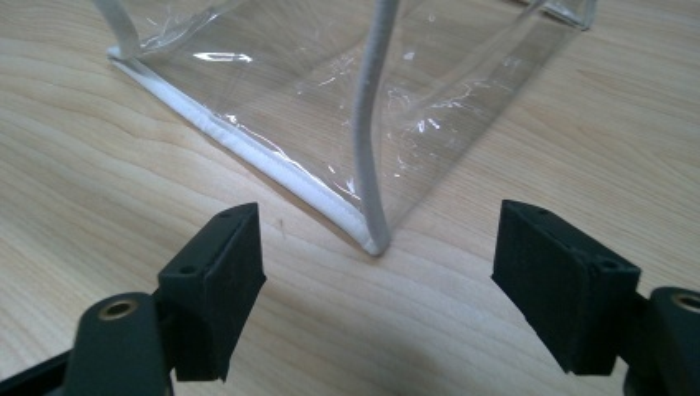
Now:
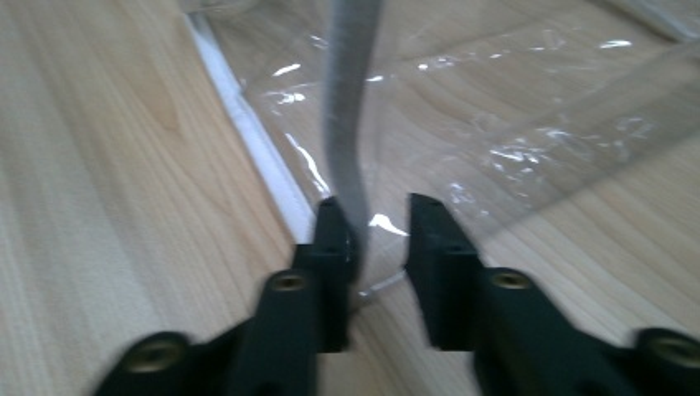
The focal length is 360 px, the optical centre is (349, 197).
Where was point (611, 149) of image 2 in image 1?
[294, 125]
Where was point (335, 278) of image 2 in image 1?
on the gripper
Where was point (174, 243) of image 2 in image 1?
out of view
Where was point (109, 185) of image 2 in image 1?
out of view
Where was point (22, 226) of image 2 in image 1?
out of view
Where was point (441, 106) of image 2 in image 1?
[139, 131]
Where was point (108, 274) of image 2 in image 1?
out of view
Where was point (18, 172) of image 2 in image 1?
out of view
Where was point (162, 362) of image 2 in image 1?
on the gripper
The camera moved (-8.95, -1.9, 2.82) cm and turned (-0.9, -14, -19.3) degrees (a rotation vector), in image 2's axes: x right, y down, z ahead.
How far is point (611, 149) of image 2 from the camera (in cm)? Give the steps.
Same point in image 1: (294, 125)
Lens distortion: small
With the camera's turn undone = (294, 125) rotated by (0.9, 14, 19.3) degrees = (409, 120)
Parallax in x = 409 - 611 = -202 px
Pixels from centre = 409 - 349 = 60 px
Depth = (focal length * move right - pixels from centre * move ahead) / parallax = (360 * (-8.95) - 60 * 2.82) / (-202) = (-3222 - 169.2) / (-202) = -3391.2 / (-202) = 16.8 cm
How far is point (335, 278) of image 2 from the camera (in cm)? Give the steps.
Same point in image 1: it moves with the camera, so can't triangulate
Depth ≈ 7.4 cm
